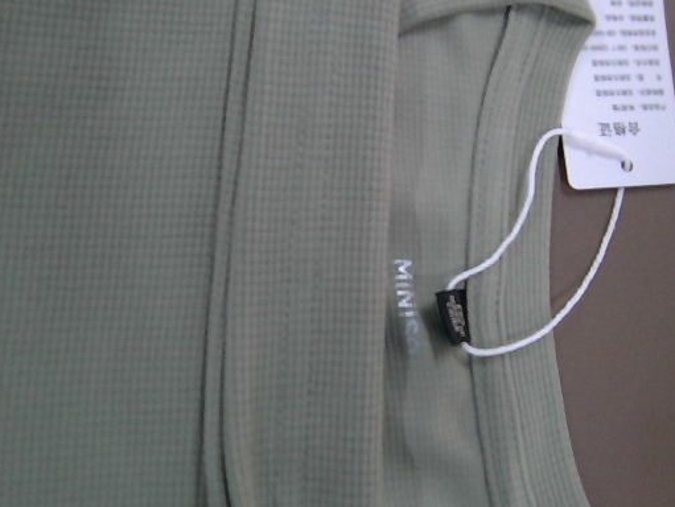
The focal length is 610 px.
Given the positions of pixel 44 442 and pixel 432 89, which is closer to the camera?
pixel 44 442

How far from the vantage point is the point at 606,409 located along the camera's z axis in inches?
6.95

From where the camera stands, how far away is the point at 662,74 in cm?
18.5

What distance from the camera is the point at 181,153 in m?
0.150

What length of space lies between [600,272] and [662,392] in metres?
0.040

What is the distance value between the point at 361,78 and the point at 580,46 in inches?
2.68

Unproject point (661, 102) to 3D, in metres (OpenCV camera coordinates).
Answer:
(0.098, -0.046, 0.184)

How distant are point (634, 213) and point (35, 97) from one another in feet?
0.545

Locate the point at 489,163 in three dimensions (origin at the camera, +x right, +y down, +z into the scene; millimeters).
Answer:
(42, -25, 168)

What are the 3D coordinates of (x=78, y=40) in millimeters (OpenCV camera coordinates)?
(-63, -52, 147)

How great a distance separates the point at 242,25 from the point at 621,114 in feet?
0.370

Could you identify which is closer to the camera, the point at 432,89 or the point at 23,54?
the point at 23,54

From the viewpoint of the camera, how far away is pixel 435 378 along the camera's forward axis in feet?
0.531

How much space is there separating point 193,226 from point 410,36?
7.9cm

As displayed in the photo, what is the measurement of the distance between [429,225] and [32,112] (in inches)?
4.05

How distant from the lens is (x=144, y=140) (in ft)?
0.488

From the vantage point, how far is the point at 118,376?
14.5 centimetres

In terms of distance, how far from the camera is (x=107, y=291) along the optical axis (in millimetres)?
146

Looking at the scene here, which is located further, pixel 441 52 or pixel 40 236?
pixel 441 52

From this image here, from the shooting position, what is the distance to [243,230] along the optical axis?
15.2 cm

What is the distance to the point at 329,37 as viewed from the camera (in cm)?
15.9
